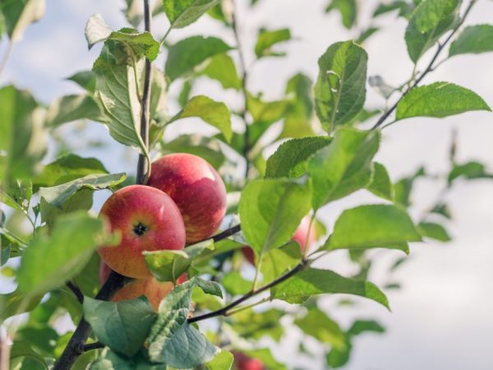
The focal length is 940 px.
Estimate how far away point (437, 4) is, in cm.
82.3
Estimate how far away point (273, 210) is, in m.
0.664
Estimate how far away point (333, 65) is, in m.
0.806
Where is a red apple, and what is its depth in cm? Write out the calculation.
Location: (191, 191)
Edge pixels: (168, 154), (216, 229)
Size in pixels = √((216 − 168)² + (229 − 154)²) = 89 px
Physical size ≈ 7.7 cm
Depth = focal length × physical size / size in pixels = 940 × 7.7 / 89 = 81.3 cm
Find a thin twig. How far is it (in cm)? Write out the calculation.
Location: (251, 294)
Edge pixels: (190, 322), (307, 264)
Size in pixels = √((307 − 190)² + (322 − 264)²) = 131 px
Physical size ≈ 9.6 cm
Depth = focal length × physical size / size in pixels = 940 × 9.6 / 131 = 68.9 cm
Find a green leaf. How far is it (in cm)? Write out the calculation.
Location: (324, 286)
Edge pixels: (272, 288), (386, 297)
Size in pixels = √((386 − 272)² + (297 − 288)²) = 114 px
Physical size ≈ 8.6 cm
Depth = focal length × physical size / size in pixels = 940 × 8.6 / 114 = 70.9 cm
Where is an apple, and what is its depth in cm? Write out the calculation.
Location: (140, 228)
Edge pixels: (121, 274), (157, 189)
Size in pixels = √((157 − 121)² + (274 − 189)²) = 92 px
Physical size ≈ 7.1 cm
Depth = focal length × physical size / size in pixels = 940 × 7.1 / 92 = 72.5 cm
